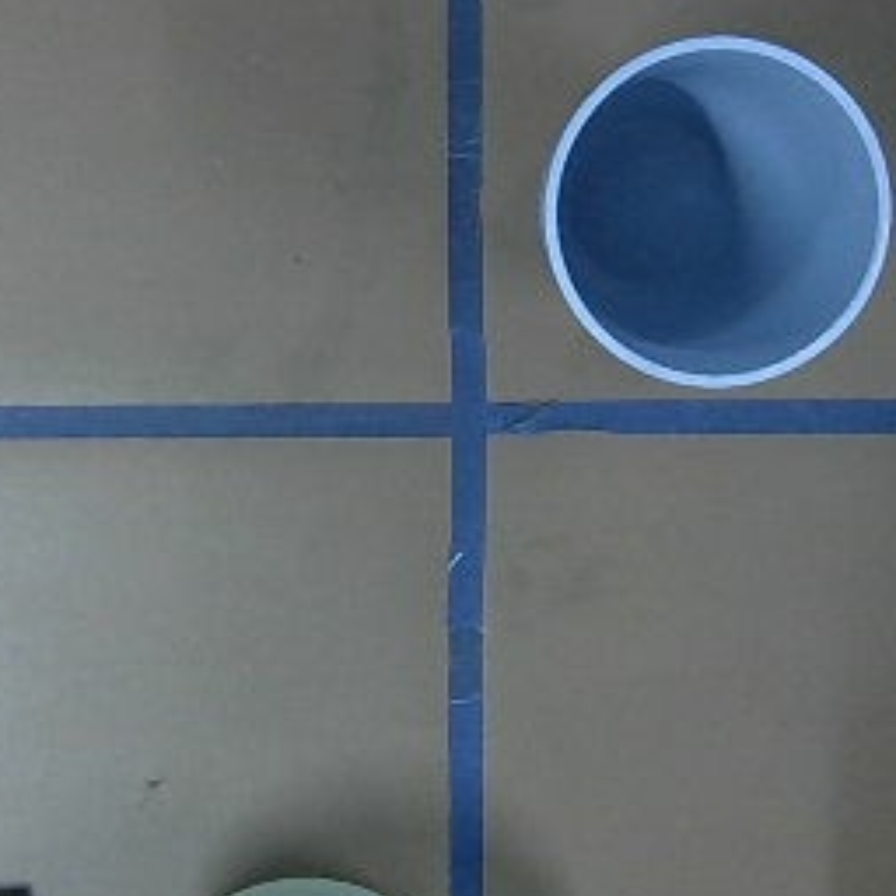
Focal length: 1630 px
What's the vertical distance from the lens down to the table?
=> Around 47.2 cm.
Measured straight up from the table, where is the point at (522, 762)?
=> Around 0.0 cm.
